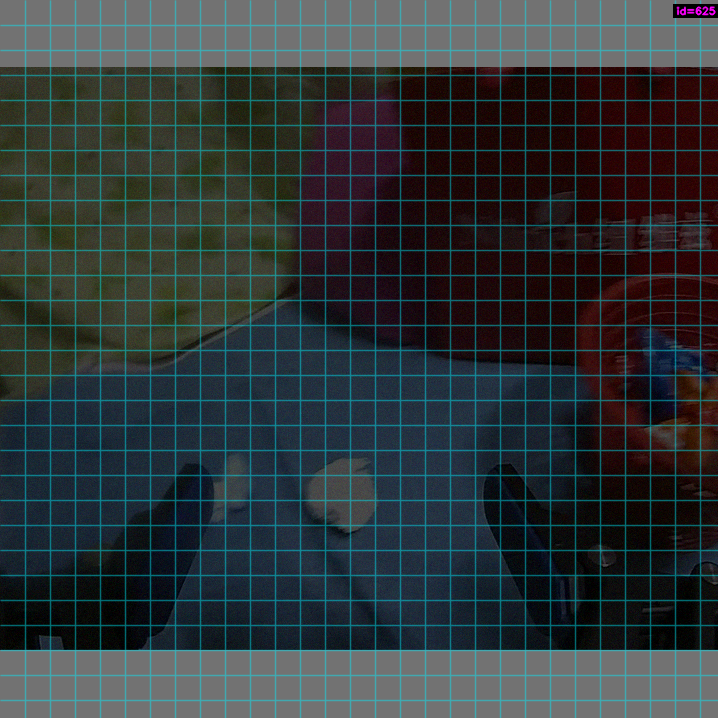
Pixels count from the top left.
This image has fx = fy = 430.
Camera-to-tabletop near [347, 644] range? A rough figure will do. 26 cm
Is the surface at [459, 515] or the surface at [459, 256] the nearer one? The surface at [459, 515]
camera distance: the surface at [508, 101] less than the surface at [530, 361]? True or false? True
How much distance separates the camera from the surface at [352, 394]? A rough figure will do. 51 cm
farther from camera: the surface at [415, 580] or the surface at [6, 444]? The surface at [6, 444]
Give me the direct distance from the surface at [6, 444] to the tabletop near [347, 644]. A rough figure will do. 71 cm
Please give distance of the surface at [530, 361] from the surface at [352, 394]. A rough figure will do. 22 cm
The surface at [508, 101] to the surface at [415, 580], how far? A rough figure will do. 38 cm
